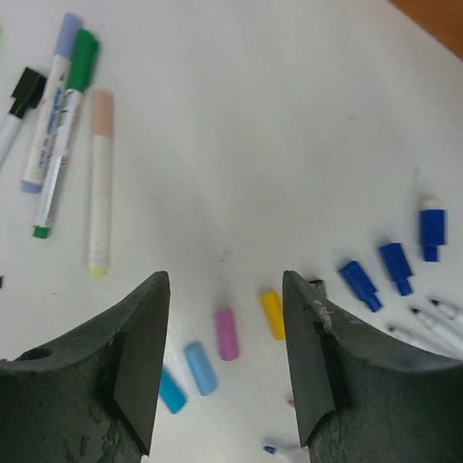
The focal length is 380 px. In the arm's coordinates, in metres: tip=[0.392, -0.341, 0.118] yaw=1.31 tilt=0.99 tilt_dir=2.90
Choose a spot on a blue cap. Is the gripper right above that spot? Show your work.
Blue cap: pixel (354, 275)
Spot straight below the gripper: (230, 276)
Gap right in the image ≈ 0.077 m
Gap up in the image ≈ 0.001 m
Image right, in the arm's axes = (cos(yaw), sin(yaw)) = (cos(1.31), sin(1.31)) = (0.258, 0.966)
Image up, in the arm's axes = (-sin(yaw), cos(yaw)) = (-0.966, 0.258)
Move = gap right × image right + gap up × image up = 0.077 × (0.258, 0.966) + 0.001 × (-0.966, 0.258) = (0.019, 0.075) m
Goal = tip + move = (0.392, -0.341) + (0.019, 0.075) = (0.411, -0.266) m
Length of the move = √(0.019² + 0.075²) = 0.077 m
Lined up (within 0.02 m)? 0.077 ≥ 0.02, so no
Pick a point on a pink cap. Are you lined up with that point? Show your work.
Pink cap: pixel (226, 320)
Spot straight below the gripper: (230, 276)
Gap right in the image ≈ -0.002 m
Gap up in the image ≈ -0.027 m
Image right, in the arm's axes = (cos(yaw), sin(yaw)) = (cos(1.31), sin(1.31)) = (0.258, 0.966)
Image up, in the arm's axes = (-sin(yaw), cos(yaw)) = (-0.966, 0.258)
Move = gap right × image right + gap up × image up = -0.002 × (0.258, 0.966) + (-0.027) × (-0.966, 0.258) = (0.026, -0.009) m
Goal = tip + move = (0.392, -0.341) + (0.026, -0.009) = (0.418, -0.350) m
Length of the move = √(0.026² + (-0.009)²) = 0.028 m
Lined up (within 0.02 m)? 0.028 ≥ 0.02, so no
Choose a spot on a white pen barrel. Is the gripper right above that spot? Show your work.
White pen barrel: pixel (7, 134)
Spot straight below the gripper: (230, 276)
Gap right in the image ≈ -0.147 m
Gap up in the image ≈ 0.093 m
Image right, in the arm's axes = (cos(yaw), sin(yaw)) = (cos(1.31), sin(1.31)) = (0.258, 0.966)
Image up, in the arm's axes = (-sin(yaw), cos(yaw)) = (-0.966, 0.258)
Move = gap right × image right + gap up × image up = -0.147 × (0.258, 0.966) + 0.093 × (-0.966, 0.258) = (-0.128, -0.118) m
Goal = tip + move = (0.392, -0.341) + (-0.128, -0.118) = (0.264, -0.459) m
Length of the move = √((-0.128)² + (-0.118)²) = 0.174 m
Lined up (within 0.02 m)? 0.174 ≥ 0.02, so no
